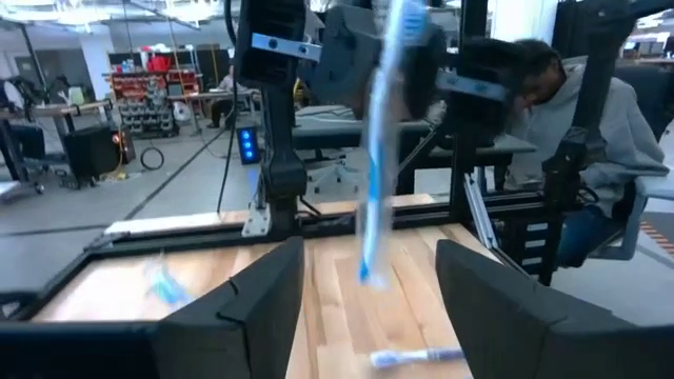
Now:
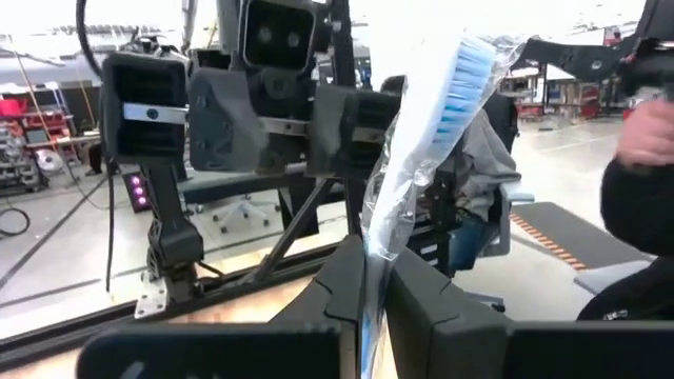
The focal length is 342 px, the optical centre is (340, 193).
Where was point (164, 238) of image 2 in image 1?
[274, 166]
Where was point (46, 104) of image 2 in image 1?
[184, 63]
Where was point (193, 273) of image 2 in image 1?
[294, 206]
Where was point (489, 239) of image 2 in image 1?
[607, 239]
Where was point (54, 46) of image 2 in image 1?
[195, 10]
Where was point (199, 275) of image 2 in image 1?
[299, 208]
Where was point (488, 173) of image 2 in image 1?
[622, 162]
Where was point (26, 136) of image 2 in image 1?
[168, 89]
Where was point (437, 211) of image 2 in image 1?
[553, 187]
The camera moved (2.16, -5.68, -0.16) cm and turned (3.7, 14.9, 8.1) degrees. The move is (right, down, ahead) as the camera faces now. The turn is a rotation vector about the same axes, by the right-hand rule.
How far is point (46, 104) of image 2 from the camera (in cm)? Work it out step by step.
In image 1: (184, 63)
Lens distortion: small
Corrected for the turn = (184, 63) rotated by (-3.7, -14.9, -8.1) degrees = (45, 100)
Parallax in y = 100 - 104 = -4 px, too small to triangulate
Depth by eye ~ 374.3 cm
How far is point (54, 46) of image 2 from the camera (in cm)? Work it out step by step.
In image 1: (195, 10)
Lens distortion: small
Corrected for the turn = (195, 10) rotated by (-3.7, -14.9, -8.1) degrees = (53, 41)
Parallax in y = 41 - 46 = -5 px, too small to triangulate
Depth by eye ~ 344.3 cm
